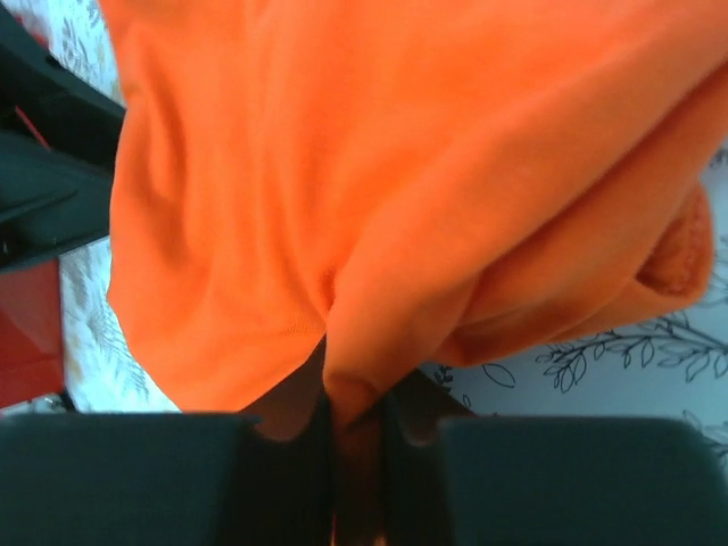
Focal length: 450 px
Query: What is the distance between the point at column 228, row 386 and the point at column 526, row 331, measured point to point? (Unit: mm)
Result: Around 105 millimetres.
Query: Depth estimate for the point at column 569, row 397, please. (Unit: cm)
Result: Around 11.4 centimetres.
